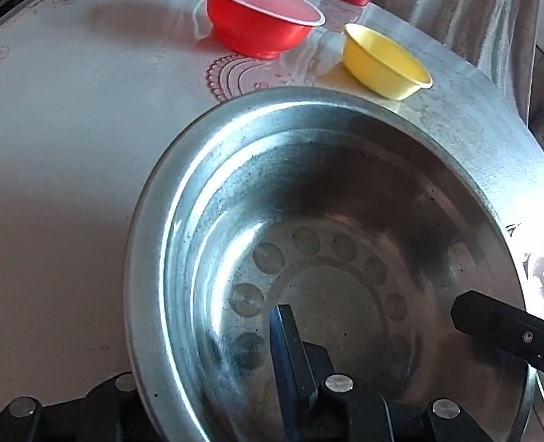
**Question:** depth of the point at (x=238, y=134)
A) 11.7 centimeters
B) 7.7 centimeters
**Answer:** A

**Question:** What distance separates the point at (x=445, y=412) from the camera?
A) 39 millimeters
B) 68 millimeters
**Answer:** B

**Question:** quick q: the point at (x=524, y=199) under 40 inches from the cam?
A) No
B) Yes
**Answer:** B

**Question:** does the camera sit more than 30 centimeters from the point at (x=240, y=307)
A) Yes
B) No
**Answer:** B

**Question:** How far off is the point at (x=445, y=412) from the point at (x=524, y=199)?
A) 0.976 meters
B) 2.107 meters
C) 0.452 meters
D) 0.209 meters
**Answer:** C

